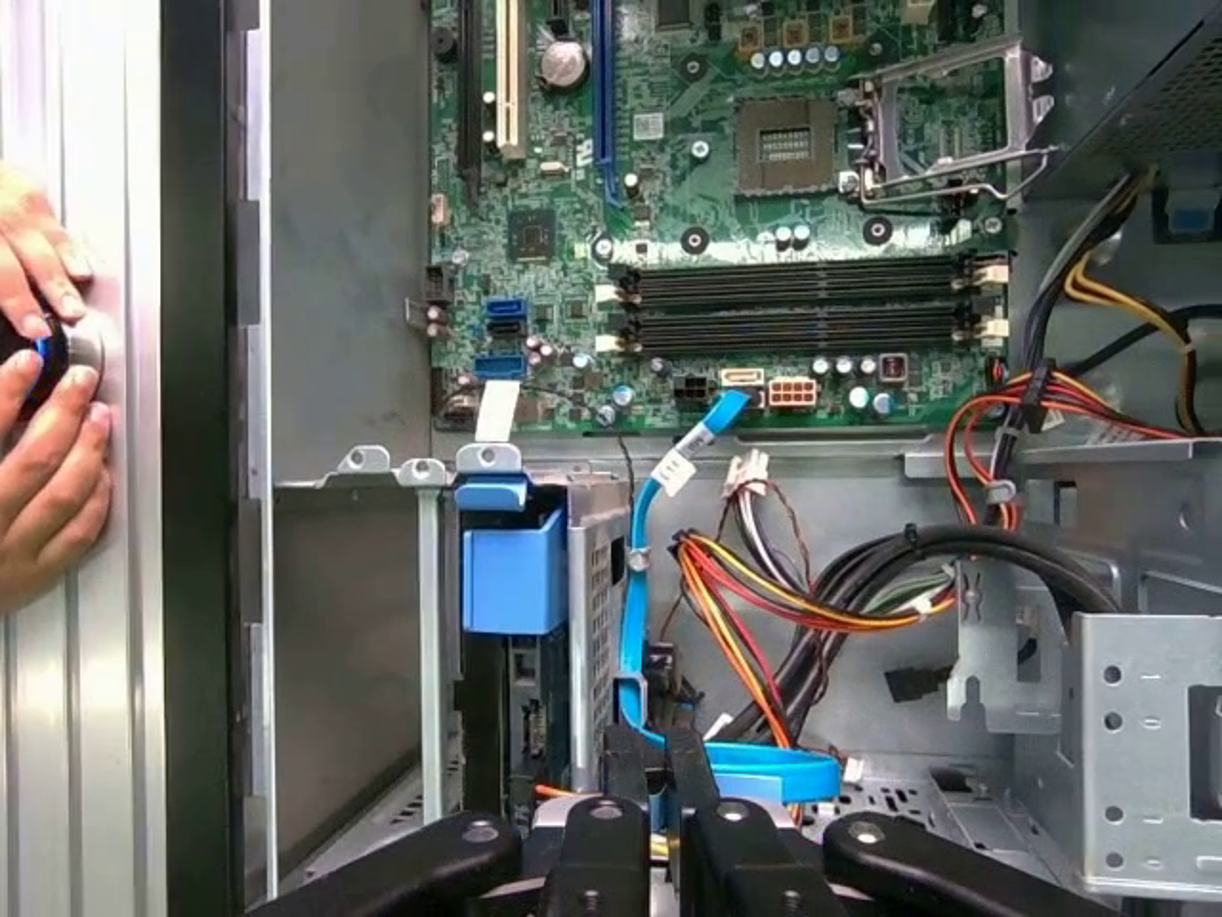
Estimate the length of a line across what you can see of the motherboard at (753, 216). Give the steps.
True size ≈ 24.5 cm
Opposite edges: (430, 216), (1009, 216)
Apparent size = 1009 - 430 = 579 px
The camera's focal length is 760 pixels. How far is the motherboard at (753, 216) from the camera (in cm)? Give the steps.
Distance = focal length * true size / apparent size = 760 * 24.5 / 579 = 32.2 cm
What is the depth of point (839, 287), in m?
0.31
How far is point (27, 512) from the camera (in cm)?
36.1
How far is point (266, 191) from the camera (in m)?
0.19
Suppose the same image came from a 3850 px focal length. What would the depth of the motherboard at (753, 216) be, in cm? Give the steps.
Distance = focal length * true size / apparent size = 3850 * 24.5 / 579 = 162.9 cm
